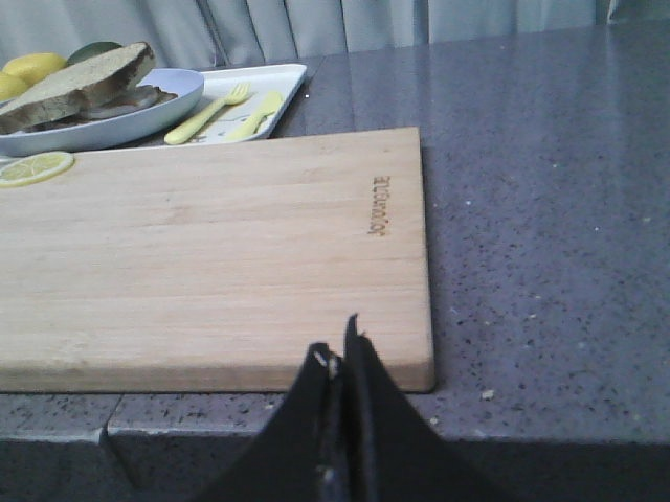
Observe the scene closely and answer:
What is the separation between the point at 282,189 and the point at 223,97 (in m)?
0.267

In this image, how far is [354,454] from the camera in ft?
0.294

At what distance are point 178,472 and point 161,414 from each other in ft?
0.074

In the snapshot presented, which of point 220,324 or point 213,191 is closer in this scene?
point 220,324

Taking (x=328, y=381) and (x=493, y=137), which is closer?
(x=328, y=381)

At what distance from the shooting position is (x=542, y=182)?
32.0 centimetres

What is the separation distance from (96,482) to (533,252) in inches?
8.58

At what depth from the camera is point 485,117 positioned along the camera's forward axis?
434mm

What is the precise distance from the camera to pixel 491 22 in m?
0.688

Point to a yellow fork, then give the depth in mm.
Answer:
[207, 114], 501 mm

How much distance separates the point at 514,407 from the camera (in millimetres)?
181

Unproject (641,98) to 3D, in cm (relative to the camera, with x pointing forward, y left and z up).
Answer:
(42.5, -25.3, 11.5)

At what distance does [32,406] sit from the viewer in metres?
0.211

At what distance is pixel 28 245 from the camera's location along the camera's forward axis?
0.973ft

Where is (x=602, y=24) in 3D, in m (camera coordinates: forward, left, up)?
(0.674, -0.351, 0.278)

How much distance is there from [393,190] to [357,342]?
0.646 ft

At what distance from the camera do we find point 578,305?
0.725 feet

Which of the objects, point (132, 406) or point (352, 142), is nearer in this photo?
point (132, 406)
